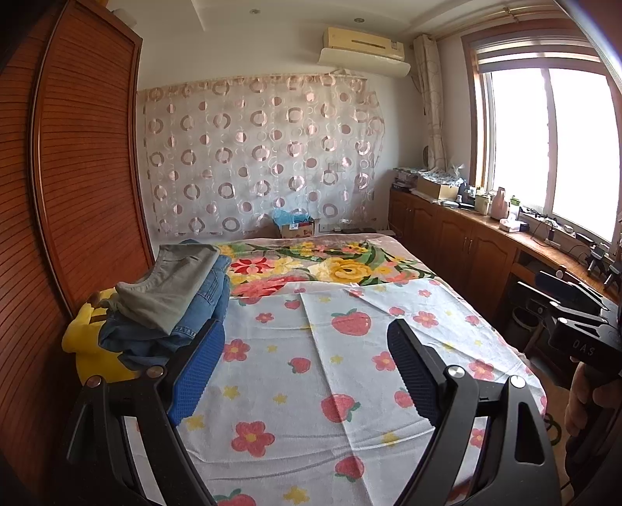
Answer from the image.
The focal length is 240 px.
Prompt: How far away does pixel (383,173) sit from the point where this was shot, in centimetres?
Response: 207.4

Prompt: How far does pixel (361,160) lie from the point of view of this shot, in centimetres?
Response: 196.9

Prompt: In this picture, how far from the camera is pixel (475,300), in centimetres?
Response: 131.0

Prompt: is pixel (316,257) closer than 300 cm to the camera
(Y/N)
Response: Y

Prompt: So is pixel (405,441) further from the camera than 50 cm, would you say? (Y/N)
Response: N

